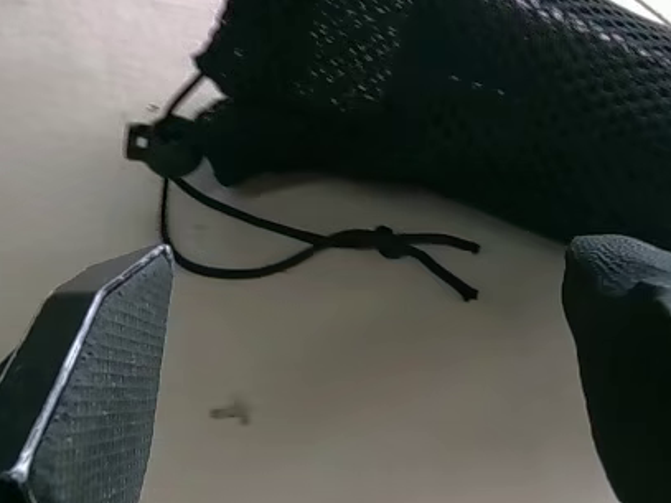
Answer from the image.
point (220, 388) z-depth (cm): 13.5
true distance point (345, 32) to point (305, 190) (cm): 4.6
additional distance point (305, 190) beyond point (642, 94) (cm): 2.3
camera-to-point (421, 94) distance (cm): 15.7
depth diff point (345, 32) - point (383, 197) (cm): -3.2
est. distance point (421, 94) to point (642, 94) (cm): 5.2
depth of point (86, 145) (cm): 17.9
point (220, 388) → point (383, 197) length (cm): 7.3
